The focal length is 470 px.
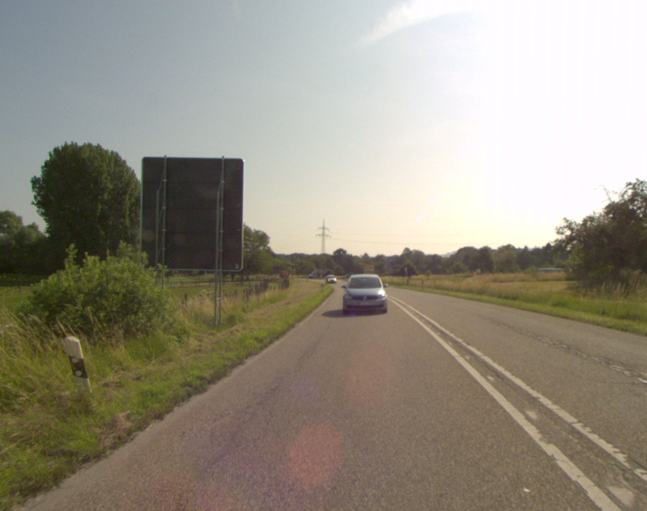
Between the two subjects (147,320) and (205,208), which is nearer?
(147,320)

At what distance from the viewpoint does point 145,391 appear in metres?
7.76

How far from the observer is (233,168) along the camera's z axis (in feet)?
49.1

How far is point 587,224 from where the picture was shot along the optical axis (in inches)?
1118

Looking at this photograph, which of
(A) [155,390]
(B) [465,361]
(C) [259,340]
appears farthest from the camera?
(C) [259,340]

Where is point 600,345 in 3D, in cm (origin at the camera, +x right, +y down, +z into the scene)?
(591, 190, 928)

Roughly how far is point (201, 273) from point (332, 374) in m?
7.92

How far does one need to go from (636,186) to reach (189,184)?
29.7 m

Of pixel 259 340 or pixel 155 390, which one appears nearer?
pixel 155 390

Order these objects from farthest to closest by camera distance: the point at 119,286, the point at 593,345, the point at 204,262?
the point at 204,262 > the point at 119,286 > the point at 593,345

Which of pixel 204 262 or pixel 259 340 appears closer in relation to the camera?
pixel 259 340

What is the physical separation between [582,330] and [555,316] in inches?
133

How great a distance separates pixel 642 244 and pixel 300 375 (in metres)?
26.9

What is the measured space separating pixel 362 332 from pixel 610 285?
21152mm

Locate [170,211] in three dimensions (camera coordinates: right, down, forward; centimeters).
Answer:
(-450, -129, 1498)

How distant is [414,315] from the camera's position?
1766cm

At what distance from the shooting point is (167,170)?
1507 cm

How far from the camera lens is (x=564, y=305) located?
1900 centimetres

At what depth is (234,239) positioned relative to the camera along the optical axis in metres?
14.9

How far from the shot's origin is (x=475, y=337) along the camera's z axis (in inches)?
440

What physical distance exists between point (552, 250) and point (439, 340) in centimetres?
2414

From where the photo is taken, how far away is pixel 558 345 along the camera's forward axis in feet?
31.1

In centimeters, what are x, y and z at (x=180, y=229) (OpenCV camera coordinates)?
(-420, -75, 1502)
